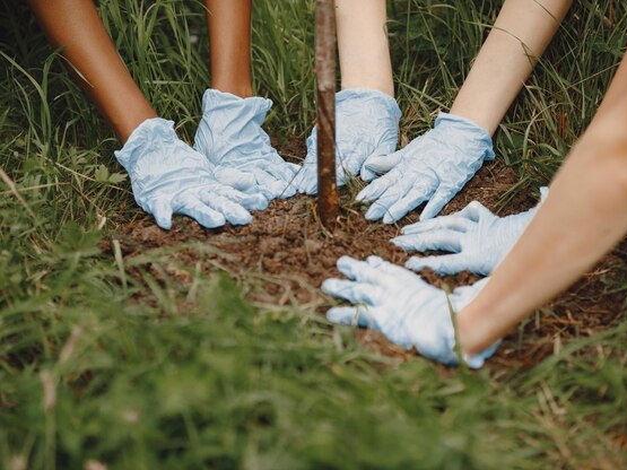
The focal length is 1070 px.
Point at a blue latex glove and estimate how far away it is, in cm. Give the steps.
Position in the image: (401, 306)
Edges: (329, 279), (494, 349)
Apparent size = √((494 − 329)² + (349 − 279)²) = 179 px
True size ≈ 19.0 cm
Depth = focal length × true size ÷ apparent size = 1070 × 19.0 ÷ 179 = 113.6 cm
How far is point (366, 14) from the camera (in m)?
1.420
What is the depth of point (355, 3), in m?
1.422
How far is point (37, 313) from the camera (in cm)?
110.6
